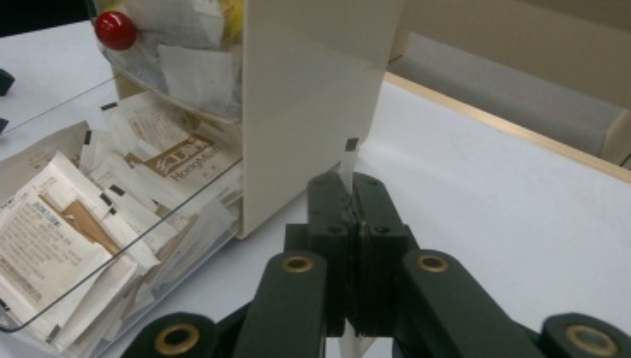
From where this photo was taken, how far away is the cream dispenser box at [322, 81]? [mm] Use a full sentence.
In this image, the depth of the cream dispenser box at [322, 81] is roughly 218 mm.

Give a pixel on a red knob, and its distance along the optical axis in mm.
[114, 28], 164 mm

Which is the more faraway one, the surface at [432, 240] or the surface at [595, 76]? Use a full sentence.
Comparing the surface at [432, 240] with the surface at [595, 76], the object at greater depth is the surface at [595, 76].

